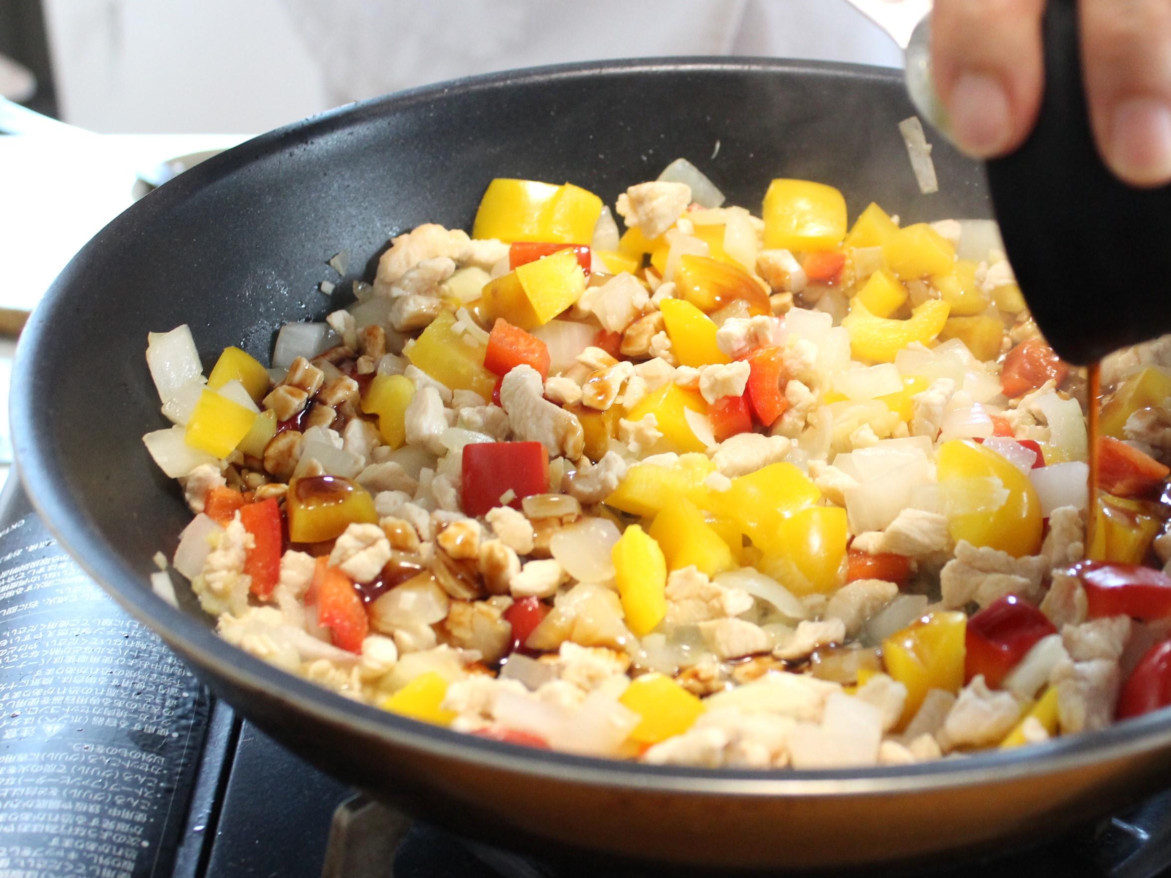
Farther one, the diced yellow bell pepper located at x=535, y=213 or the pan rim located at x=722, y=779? diced yellow bell pepper
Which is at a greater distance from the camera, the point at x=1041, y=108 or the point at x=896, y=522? point at x=896, y=522
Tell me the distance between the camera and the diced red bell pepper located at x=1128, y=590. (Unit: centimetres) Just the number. 34.0
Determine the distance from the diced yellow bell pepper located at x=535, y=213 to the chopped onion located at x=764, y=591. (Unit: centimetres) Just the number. 13.7
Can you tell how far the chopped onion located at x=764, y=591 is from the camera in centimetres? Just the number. 37.1
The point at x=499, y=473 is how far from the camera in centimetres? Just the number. 38.7
